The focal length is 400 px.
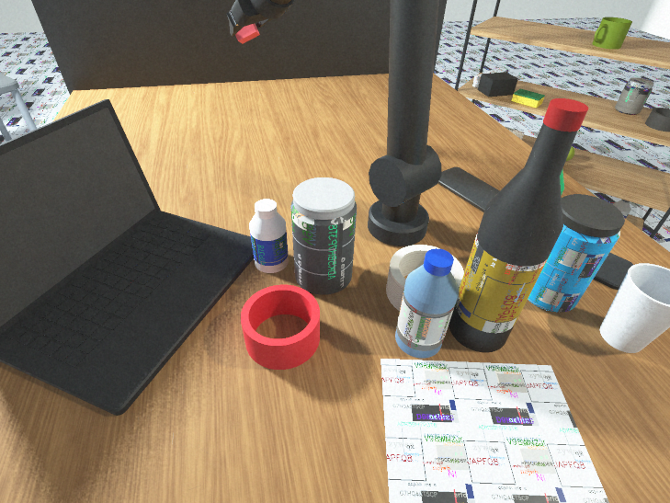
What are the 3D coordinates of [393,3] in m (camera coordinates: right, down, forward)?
(0.070, -0.297, 0.475)

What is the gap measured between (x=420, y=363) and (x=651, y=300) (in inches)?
10.50

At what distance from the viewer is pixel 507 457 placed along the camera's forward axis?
1.340ft

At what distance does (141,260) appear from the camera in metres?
0.599

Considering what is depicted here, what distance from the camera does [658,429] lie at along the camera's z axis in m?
0.433

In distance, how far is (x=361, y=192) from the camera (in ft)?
2.542

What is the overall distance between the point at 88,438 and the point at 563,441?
0.496 meters

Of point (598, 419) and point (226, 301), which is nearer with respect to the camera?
point (598, 419)

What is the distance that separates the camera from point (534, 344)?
1.689 ft

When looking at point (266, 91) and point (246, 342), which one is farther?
point (266, 91)

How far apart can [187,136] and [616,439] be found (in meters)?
0.949

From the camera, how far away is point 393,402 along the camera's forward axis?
451mm

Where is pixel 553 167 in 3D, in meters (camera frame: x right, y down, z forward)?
(0.196, -0.075, 0.356)

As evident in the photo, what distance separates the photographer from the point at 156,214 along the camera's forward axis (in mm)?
686

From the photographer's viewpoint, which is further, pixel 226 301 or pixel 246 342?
pixel 226 301

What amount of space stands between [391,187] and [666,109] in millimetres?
1405

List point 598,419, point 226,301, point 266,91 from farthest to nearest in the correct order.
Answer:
point 266,91
point 226,301
point 598,419

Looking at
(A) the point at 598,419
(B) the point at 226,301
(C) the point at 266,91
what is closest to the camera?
(A) the point at 598,419

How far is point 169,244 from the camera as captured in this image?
62.7cm

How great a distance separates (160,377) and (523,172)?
452 millimetres

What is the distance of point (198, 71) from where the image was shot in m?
1.179

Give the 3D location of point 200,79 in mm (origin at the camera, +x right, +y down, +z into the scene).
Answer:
(-401, -513, 1195)

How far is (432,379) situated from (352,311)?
0.452ft
